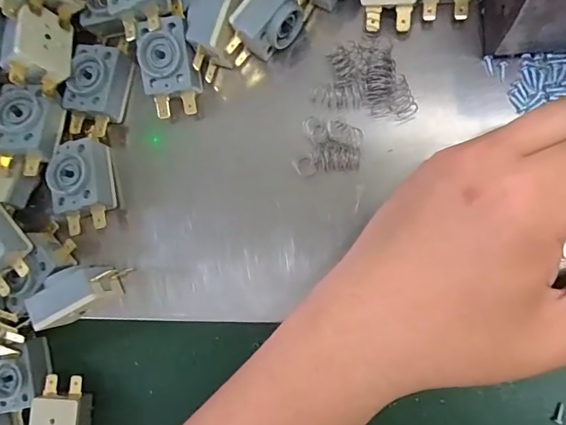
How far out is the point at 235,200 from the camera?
23.0cm

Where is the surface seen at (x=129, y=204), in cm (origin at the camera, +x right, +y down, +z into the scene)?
(-8.5, -0.5, 24.5)

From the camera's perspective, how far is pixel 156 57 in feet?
0.734

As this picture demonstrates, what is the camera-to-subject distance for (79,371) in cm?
25.3

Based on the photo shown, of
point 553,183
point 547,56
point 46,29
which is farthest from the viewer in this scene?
point 46,29

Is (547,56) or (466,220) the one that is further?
(547,56)

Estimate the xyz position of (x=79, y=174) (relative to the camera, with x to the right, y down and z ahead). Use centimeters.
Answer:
(-10.4, -2.0, 22.7)

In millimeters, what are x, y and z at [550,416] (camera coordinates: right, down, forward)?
(129, 98, 208)

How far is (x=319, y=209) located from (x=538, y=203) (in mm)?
106

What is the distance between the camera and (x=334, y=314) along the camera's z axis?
16.6 cm

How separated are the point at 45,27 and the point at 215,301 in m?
0.166

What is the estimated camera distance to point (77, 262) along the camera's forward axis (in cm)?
24.0

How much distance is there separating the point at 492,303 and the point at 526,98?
11.5 centimetres

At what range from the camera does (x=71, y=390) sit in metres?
0.245

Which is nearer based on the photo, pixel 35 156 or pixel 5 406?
pixel 35 156

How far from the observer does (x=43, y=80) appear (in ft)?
0.742

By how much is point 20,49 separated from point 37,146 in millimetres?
46

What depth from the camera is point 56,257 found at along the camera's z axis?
234mm

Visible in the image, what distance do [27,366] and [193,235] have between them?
122mm

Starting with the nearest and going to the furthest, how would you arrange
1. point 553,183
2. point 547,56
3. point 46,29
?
point 553,183, point 547,56, point 46,29

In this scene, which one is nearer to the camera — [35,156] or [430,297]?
[430,297]

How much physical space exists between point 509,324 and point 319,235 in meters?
0.095

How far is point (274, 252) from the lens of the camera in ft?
0.723
